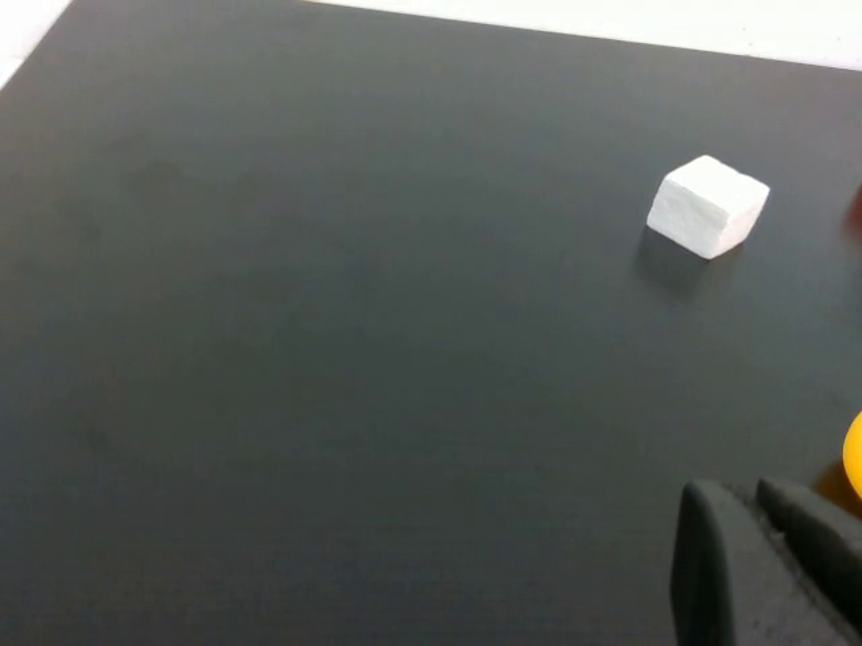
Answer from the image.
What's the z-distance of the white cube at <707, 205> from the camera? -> 359 millimetres.
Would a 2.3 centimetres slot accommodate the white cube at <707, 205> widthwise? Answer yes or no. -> No.
